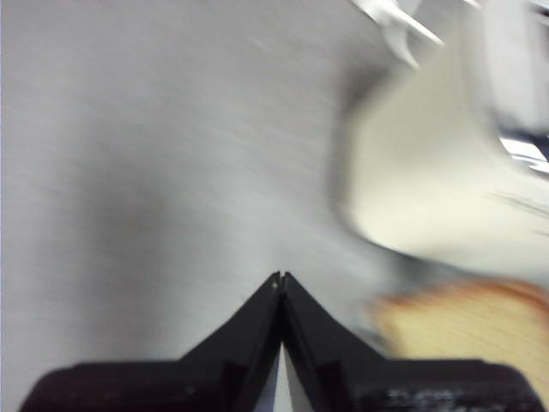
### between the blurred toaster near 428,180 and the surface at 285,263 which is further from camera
the surface at 285,263

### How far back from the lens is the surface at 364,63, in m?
0.454 metres

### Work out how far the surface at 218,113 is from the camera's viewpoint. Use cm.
36.2 centimetres

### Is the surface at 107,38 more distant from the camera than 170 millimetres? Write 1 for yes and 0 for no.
1

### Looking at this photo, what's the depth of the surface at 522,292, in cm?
29.3 centimetres

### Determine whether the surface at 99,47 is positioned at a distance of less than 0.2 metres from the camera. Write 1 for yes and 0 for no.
0

